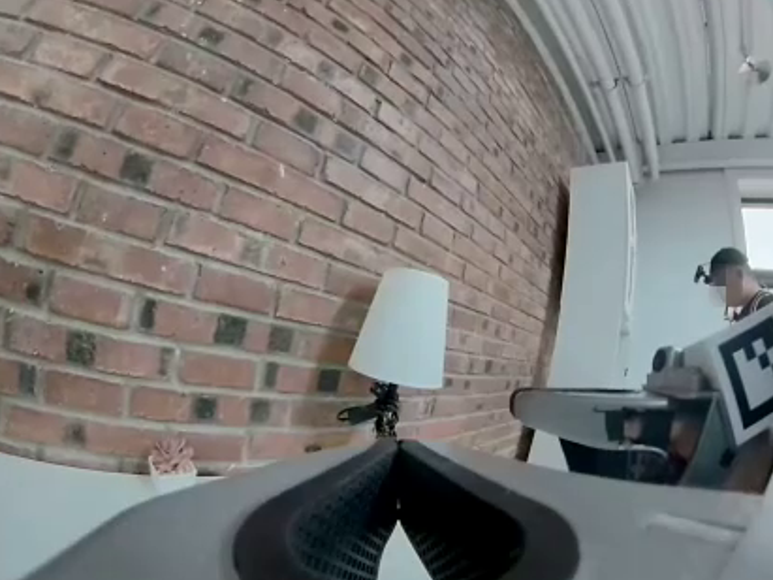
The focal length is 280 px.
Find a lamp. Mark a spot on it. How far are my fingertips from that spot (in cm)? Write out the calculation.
Where the fingertips would meet: at (417, 434), depth: about 11.0 cm
Lamp: at (403, 328), depth: about 41.1 cm
Ahead = object depth - fingertip depth = 41.1 - 11.0 = 30.1 cm
Right of the fingertips: about 0.0 cm
Down from the fingertips: about -1.7 cm
Straight-line distance = sqrt(ahead^2 + right^2 + down^2) = sqrt(30.1^2 + 0.0^2 + (-1.7)^2) = 30.1 cm
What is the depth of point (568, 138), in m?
1.36
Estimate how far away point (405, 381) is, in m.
0.40
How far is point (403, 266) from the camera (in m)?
0.58
